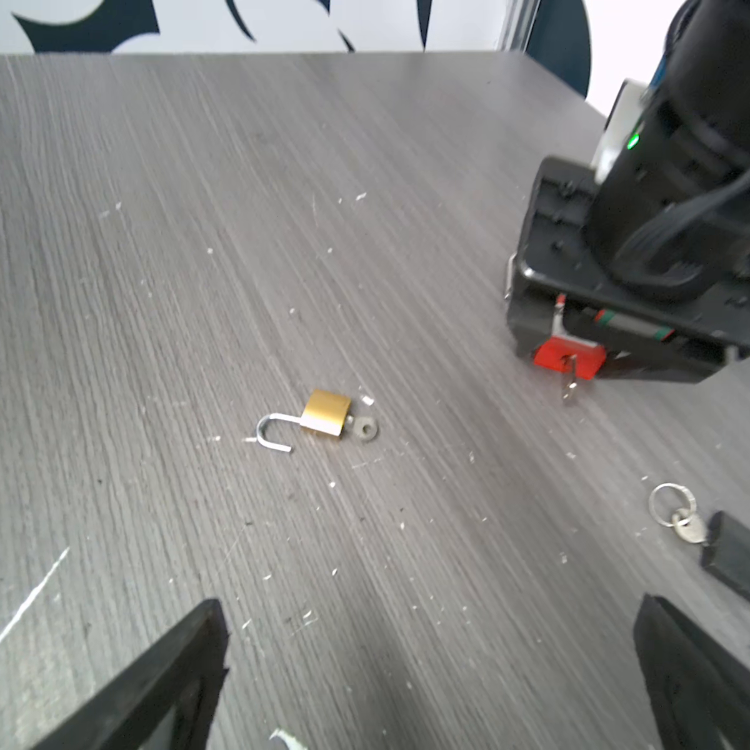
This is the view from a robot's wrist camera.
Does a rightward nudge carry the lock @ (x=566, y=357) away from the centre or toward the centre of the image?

away from the centre

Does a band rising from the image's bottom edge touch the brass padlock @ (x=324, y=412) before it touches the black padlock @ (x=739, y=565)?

no

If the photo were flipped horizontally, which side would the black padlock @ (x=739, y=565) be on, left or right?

left

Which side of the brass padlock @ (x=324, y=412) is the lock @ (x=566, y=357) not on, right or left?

left

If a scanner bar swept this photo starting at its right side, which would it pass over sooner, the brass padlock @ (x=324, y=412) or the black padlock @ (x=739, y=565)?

the black padlock

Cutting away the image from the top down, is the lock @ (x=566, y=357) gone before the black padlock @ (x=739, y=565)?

yes

